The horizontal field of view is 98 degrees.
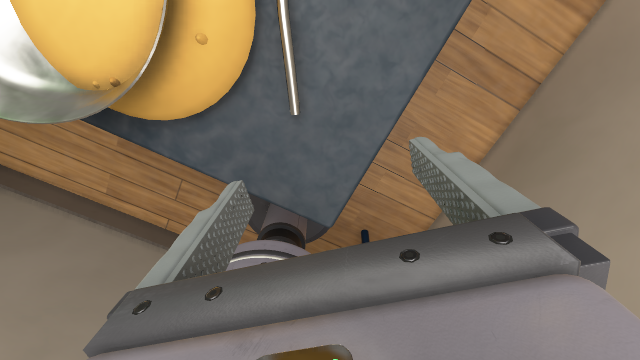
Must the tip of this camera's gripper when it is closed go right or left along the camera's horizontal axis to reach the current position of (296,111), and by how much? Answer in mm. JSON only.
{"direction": "left", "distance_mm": 49}

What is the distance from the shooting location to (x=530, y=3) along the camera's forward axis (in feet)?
3.633

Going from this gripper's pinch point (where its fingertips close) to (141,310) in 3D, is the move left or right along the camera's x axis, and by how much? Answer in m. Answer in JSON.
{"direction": "left", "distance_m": 0.051}

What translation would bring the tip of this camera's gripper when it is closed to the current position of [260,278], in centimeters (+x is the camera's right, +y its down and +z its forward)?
(-2.0, 2.8, -11.3)

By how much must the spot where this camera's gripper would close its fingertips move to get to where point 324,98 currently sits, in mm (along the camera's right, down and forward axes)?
(4, -153, 344)

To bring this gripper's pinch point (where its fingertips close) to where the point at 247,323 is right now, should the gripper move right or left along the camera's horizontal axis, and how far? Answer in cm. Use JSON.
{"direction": "left", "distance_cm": 2.1}

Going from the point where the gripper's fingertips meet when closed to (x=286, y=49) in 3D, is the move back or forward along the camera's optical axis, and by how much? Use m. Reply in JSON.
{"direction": "forward", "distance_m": 0.286}

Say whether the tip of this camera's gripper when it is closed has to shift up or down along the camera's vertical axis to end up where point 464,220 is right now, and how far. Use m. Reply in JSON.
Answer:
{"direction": "down", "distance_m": 0.018}

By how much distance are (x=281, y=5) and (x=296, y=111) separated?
17.0cm

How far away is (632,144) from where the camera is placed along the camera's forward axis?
2.647 ft

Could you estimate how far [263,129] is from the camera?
21.80 inches

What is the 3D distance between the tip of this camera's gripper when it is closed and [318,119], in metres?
0.378

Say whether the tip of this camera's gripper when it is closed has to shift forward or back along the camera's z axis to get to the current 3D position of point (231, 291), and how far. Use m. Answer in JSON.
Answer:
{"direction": "back", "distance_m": 0.115}

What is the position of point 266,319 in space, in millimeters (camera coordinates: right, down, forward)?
(-12, 30, 61)

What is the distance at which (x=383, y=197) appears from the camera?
144.9 centimetres

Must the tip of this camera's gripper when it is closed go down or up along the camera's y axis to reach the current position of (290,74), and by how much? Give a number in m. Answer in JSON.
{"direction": "up", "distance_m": 0.183}

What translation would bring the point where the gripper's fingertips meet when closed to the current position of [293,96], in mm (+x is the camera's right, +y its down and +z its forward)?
(-53, -150, 321)

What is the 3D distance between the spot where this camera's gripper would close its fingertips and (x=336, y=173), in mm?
406
